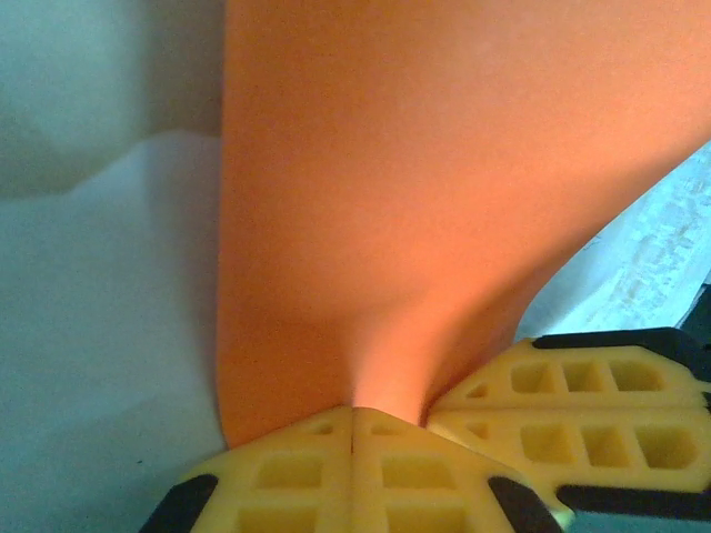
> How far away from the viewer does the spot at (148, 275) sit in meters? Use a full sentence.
The distance from the camera to the spot at (148, 275) comes out to 0.051 m.
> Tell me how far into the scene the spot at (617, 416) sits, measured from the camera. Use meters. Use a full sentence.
From where the picture was taken, the spot at (617, 416) is about 0.098 m away.
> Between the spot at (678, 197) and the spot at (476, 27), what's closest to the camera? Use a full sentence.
When the spot at (678, 197) and the spot at (476, 27) are compared by distance to the camera, the closer is the spot at (476, 27).
